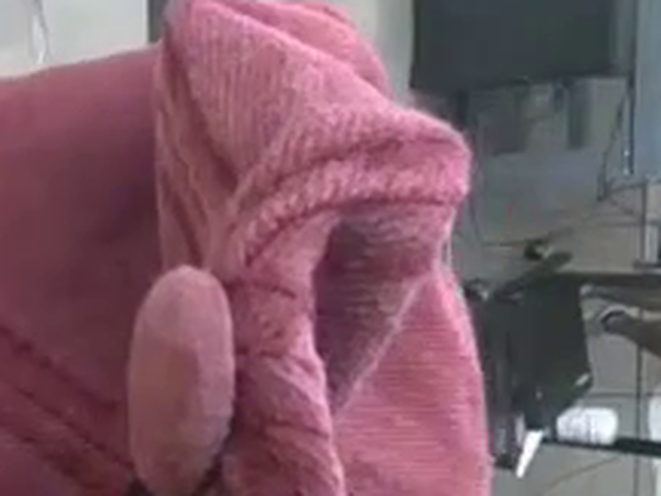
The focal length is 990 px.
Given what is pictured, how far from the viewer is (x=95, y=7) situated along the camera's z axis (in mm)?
1622

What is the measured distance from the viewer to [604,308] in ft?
11.490

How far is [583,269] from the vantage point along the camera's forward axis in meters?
3.400

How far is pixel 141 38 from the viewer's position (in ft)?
5.685

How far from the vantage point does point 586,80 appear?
2.709 metres

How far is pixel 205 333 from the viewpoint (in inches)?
3.19

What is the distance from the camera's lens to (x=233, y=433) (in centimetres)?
8.1
